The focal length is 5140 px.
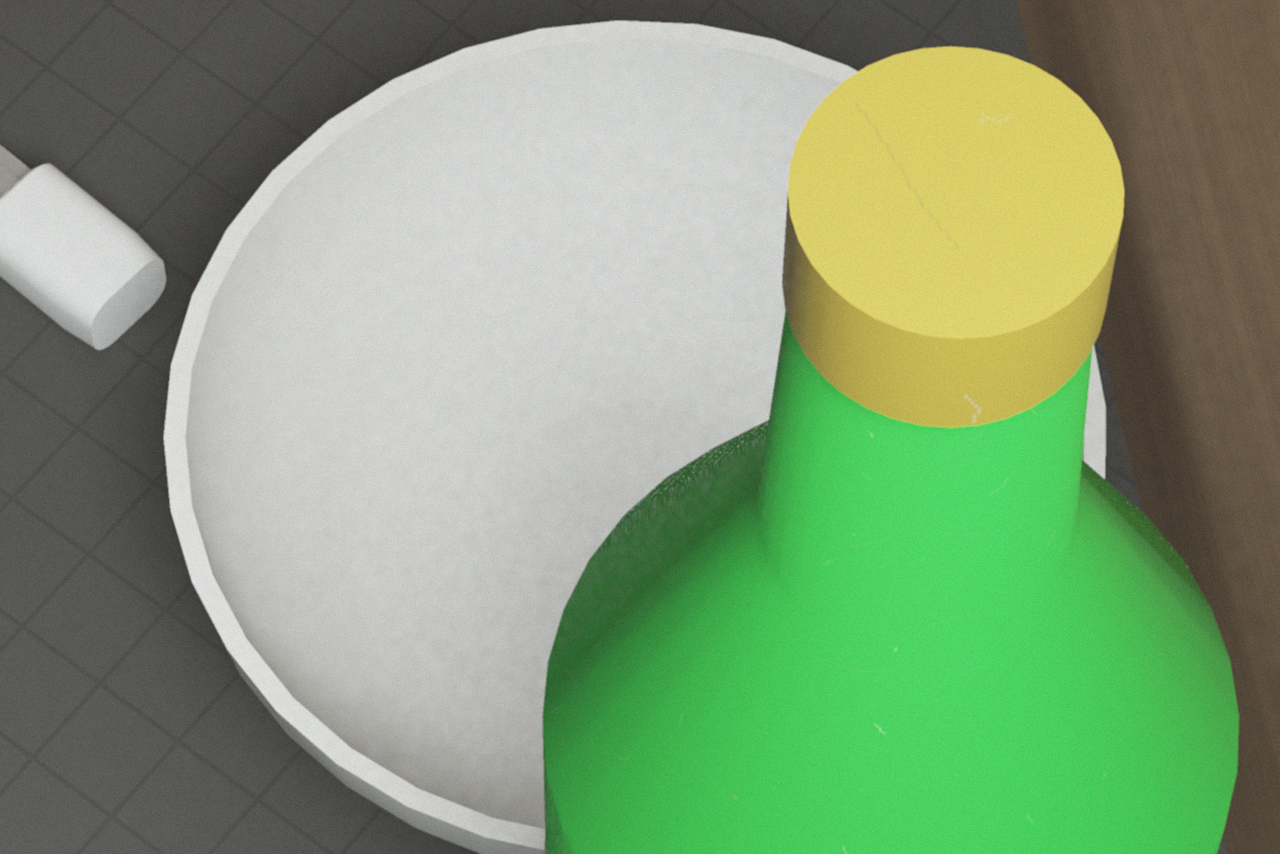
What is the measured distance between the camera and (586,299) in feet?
2.575

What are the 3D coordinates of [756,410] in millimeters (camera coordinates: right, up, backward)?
(18, 3, -782)

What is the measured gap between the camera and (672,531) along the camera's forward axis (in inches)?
21.18

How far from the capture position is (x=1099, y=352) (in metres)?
0.792

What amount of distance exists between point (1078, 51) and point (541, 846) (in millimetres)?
157

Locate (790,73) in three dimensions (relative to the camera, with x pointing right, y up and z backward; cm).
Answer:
(2.2, 5.2, -76.0)

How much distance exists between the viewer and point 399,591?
0.767 metres

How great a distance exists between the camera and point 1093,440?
73.0 centimetres

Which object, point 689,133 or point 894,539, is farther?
point 689,133

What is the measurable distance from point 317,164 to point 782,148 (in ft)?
0.235

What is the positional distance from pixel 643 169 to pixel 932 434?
0.313 metres

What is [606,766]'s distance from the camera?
1.786 feet

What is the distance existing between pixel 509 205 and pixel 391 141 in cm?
2.5

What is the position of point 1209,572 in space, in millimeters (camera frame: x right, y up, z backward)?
(81, -21, -734)

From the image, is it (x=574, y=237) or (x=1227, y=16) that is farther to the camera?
(x=574, y=237)

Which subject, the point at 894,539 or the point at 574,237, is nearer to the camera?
the point at 894,539

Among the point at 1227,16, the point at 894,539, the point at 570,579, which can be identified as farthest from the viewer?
the point at 570,579

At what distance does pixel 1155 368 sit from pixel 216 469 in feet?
0.452

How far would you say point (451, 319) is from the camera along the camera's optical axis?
0.780 meters

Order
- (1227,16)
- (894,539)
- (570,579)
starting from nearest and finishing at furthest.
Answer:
(894,539) → (1227,16) → (570,579)

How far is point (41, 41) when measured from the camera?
2.677 ft

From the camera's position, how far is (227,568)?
737 mm

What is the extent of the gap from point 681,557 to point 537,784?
0.221m
